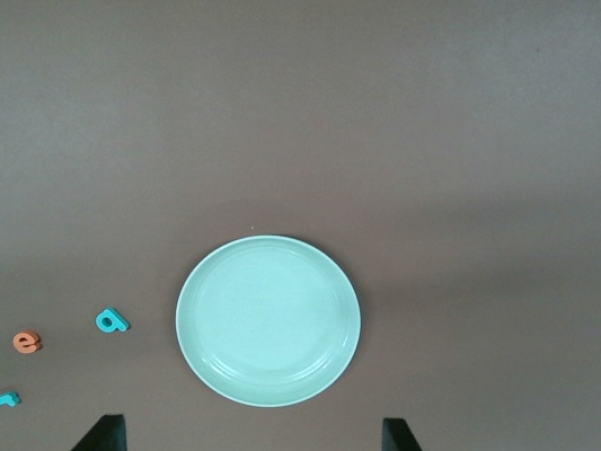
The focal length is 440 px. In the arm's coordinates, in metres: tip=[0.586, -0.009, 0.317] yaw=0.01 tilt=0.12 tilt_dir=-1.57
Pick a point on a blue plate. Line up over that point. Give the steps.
Blue plate: pixel (267, 309)
Spot straight below the gripper: (274, 255)
Error right in the image ≈ -0.008 m
Error up in the image ≈ -0.062 m
Image right, in the arm's axes = (cos(yaw), sin(yaw)) = (cos(0.01), sin(0.01)) = (1.000, 0.010)
Image up, in the arm's axes = (-sin(yaw), cos(yaw)) = (-0.010, 1.000)
Move = error right × image right + error up × image up = -0.008 × (1.000, 0.010) + (-0.062) × (-0.010, 1.000) = (-0.007, -0.062) m
Goal = tip + move = (0.586, -0.009) + (-0.007, -0.062) = (0.579, -0.071) m
Distance to move = √((-0.007)² + (-0.062)²) = 0.062 m
Lined up to begin with (within 0.02 m)? 0.062 ≥ 0.02, so no
